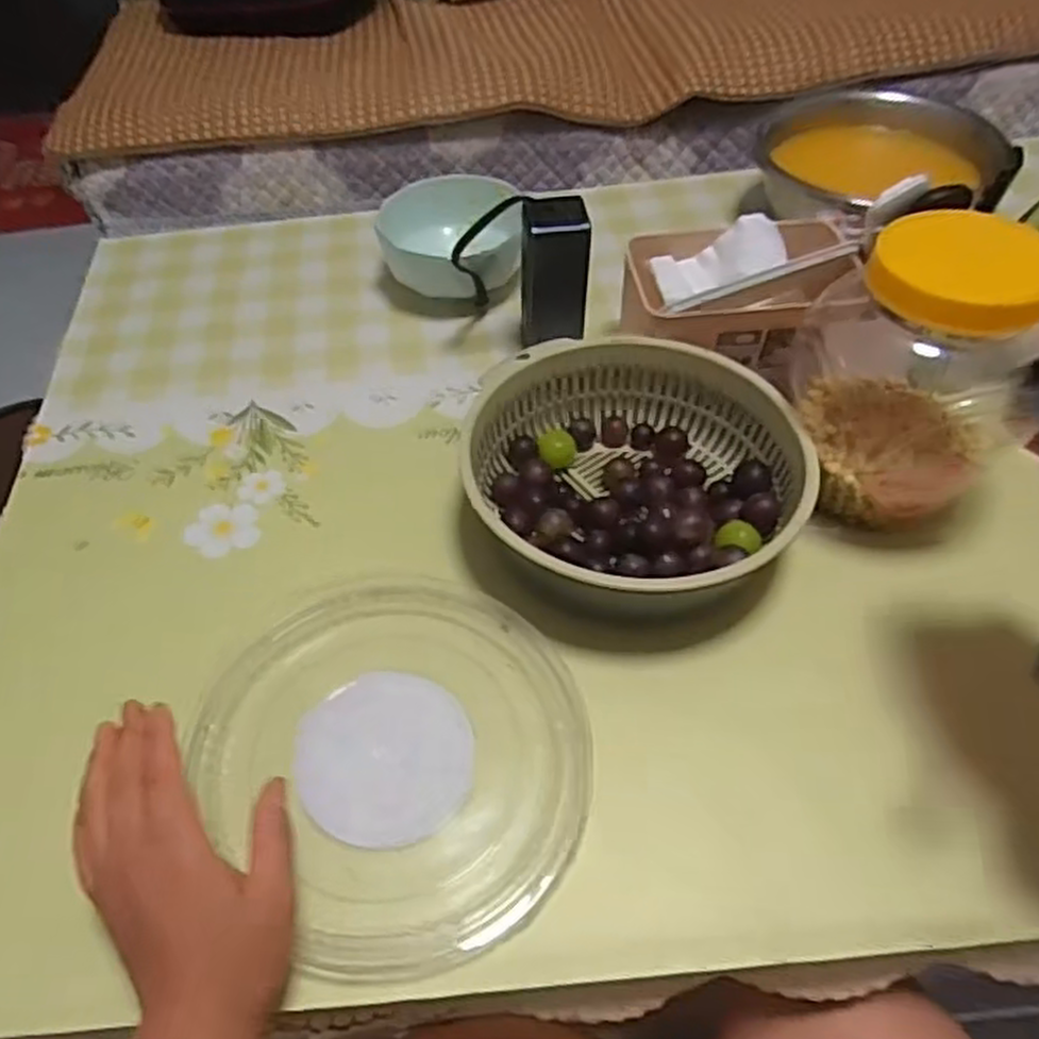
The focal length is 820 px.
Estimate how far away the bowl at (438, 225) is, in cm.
77.5
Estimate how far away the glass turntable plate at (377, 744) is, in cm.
49.7
